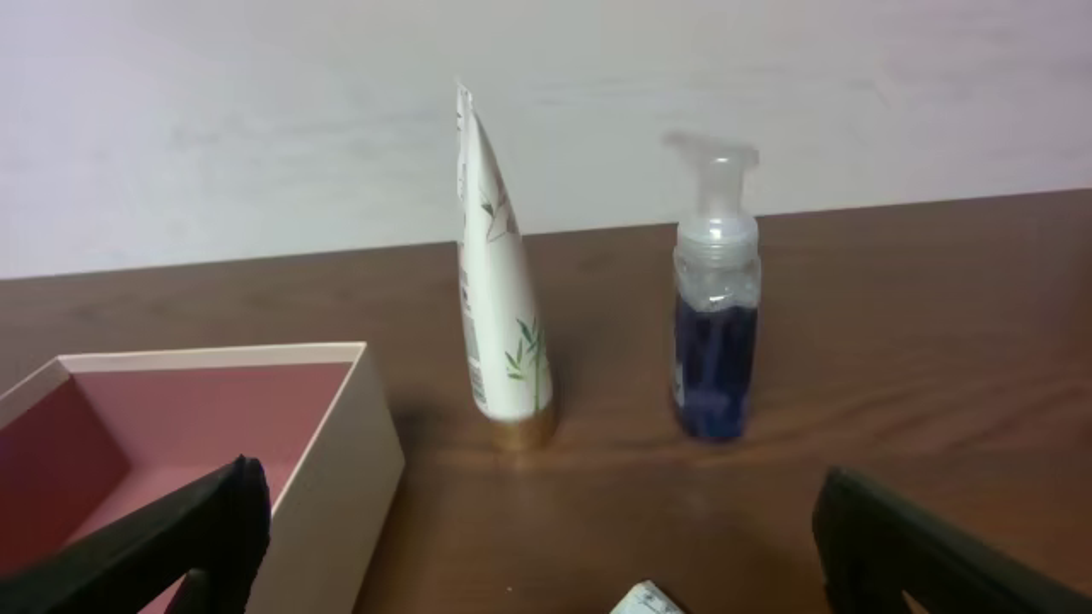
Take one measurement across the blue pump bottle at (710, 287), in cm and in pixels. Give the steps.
True size ≈ 4.1 cm
Endpoints: (678, 288), (760, 286)
Size in pixels = √((760 - 678)² + (288 - 286)²) = 82 px
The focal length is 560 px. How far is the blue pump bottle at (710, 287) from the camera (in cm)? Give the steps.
Distance = focal length × true size / size in pixels = 560 × 4.1 / 82 = 28.0 cm
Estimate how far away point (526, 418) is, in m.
0.322
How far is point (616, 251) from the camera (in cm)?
56.2
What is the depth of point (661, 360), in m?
0.403
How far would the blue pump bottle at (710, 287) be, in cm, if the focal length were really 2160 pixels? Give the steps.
Distance = focal length × true size / size in pixels = 2160 × 4.1 / 82 = 108.0 cm
